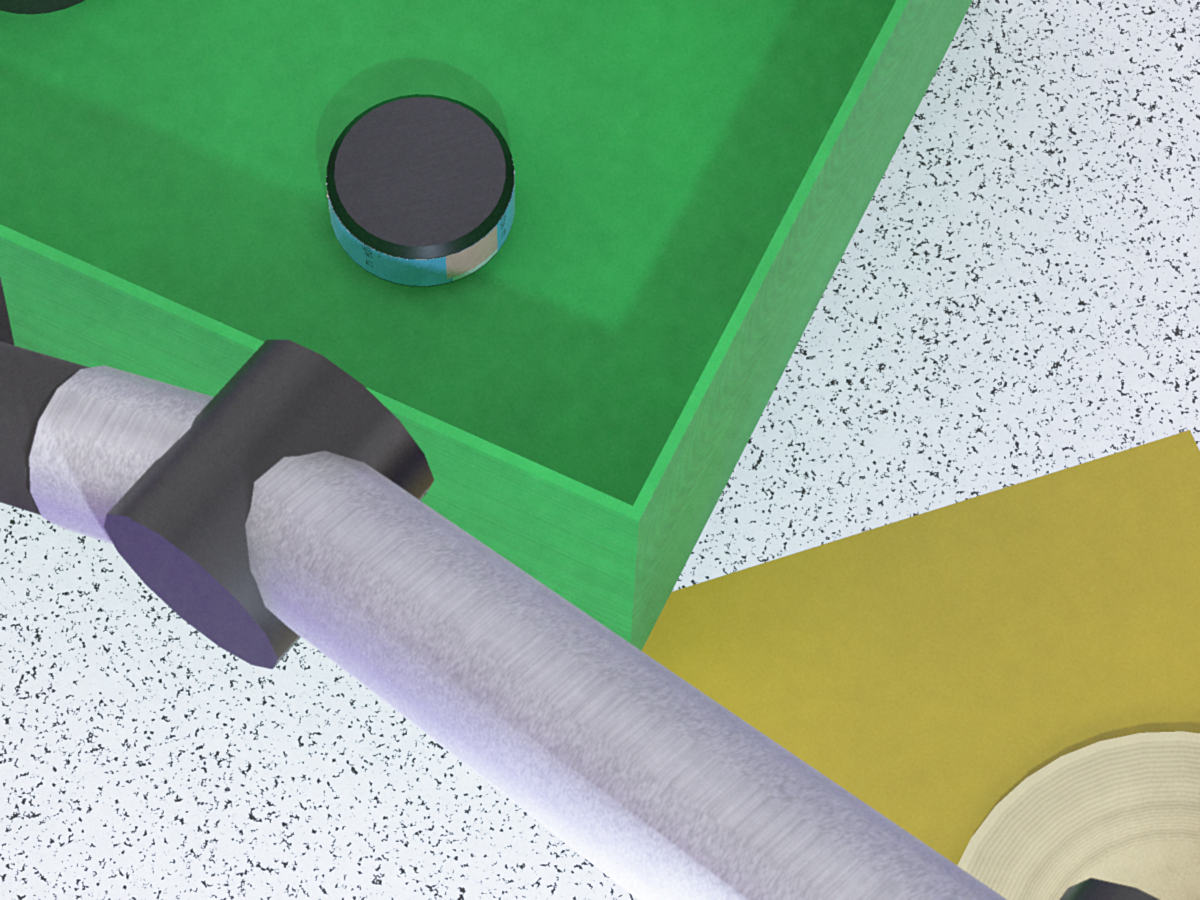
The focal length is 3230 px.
range to the can at [421, 190] (m):
1.45
pixel [1010, 646] camera depth (m):
1.40
pixel [1074, 567] depth from viewpoint (m):
1.42
pixel [434, 490] range from camera (m):
1.31
